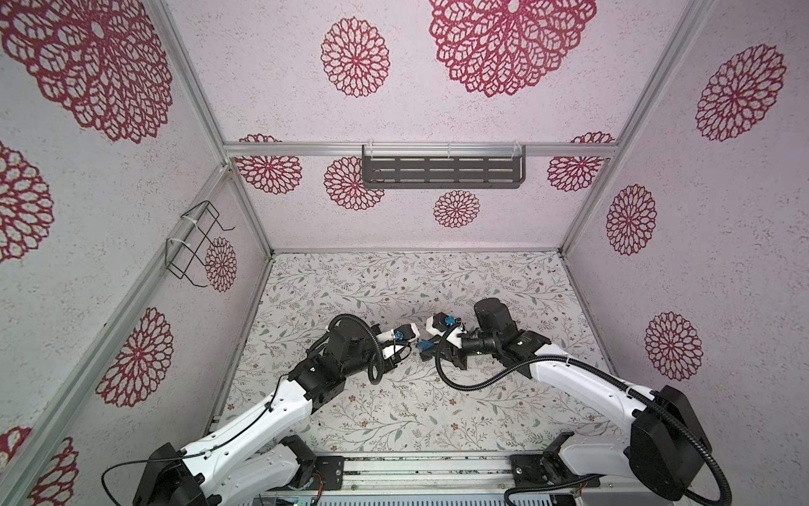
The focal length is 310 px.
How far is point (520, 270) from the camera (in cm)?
118.1
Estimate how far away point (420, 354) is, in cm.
95.3
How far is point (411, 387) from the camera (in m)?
0.90
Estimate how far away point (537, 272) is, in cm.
117.4
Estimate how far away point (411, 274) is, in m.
1.17
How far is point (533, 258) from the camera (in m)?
1.22
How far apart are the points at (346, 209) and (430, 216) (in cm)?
31.1
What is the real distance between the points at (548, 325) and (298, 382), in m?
0.82
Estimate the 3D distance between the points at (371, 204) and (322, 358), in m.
0.67
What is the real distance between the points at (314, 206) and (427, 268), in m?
0.47
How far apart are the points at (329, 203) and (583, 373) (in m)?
0.92
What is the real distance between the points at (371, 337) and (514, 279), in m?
0.78
